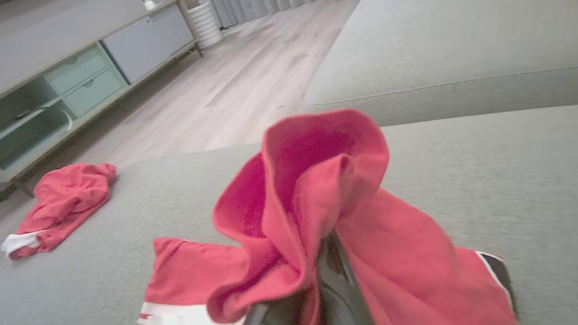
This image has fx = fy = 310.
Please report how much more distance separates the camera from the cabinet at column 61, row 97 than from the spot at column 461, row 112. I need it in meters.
1.48 metres.
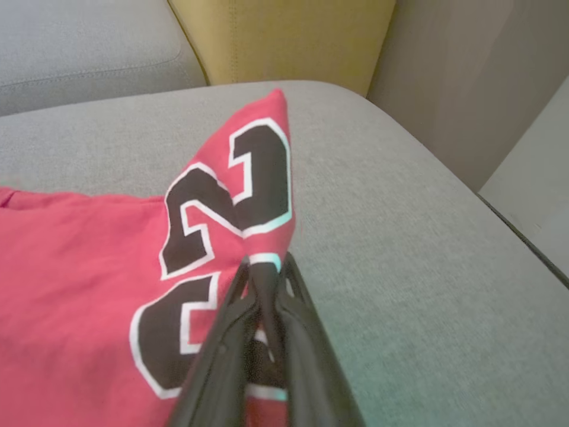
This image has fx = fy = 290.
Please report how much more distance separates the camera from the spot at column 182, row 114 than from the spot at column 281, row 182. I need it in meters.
0.21 metres.
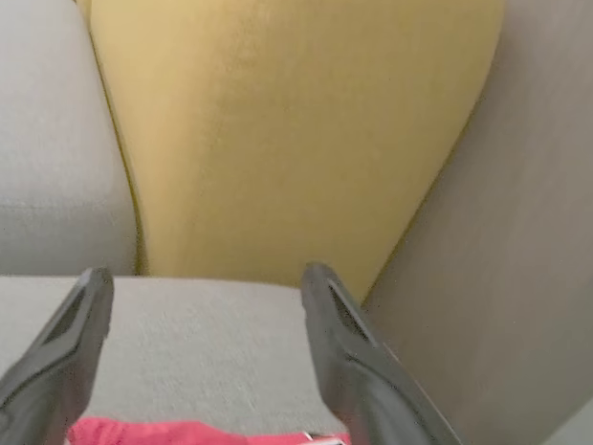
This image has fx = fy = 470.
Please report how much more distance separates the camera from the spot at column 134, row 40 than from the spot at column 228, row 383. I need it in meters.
0.37 metres.
